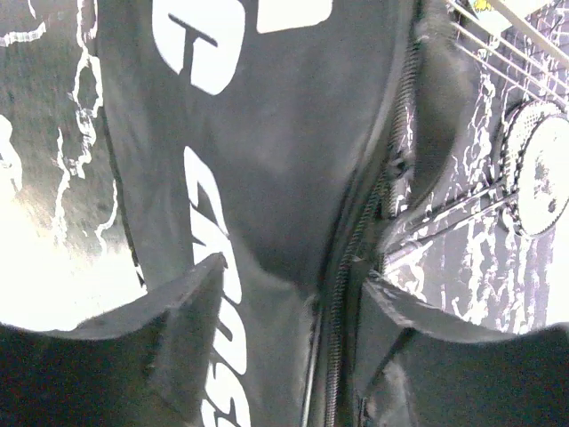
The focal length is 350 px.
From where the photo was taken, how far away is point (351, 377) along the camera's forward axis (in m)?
0.127

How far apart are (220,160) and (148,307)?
89mm

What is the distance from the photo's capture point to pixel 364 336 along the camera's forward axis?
0.347 feet

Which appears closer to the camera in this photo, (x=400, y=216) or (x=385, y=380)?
(x=385, y=380)

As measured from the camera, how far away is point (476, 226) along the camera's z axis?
0.511m

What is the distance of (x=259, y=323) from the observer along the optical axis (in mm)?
157

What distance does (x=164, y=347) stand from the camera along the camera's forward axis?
3.14 inches

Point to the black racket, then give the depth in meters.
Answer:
(533, 165), 0.554 meters

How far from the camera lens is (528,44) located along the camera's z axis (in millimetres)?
533

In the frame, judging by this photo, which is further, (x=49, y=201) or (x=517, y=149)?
(x=517, y=149)

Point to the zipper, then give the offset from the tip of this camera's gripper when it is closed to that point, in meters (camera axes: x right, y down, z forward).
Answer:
(351,276), offset (0.025, 0.001, -0.029)

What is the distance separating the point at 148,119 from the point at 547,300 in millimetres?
765

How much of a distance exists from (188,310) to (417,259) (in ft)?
1.331

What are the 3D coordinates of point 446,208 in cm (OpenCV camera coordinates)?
(21.9, -1.1, 46.9)

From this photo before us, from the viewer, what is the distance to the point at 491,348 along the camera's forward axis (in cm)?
4.2

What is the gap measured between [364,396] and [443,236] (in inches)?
16.30

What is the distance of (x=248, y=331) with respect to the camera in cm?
16.6

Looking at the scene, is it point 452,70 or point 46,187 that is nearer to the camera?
point 452,70

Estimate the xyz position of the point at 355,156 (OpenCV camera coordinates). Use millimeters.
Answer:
(22, -19, 111)
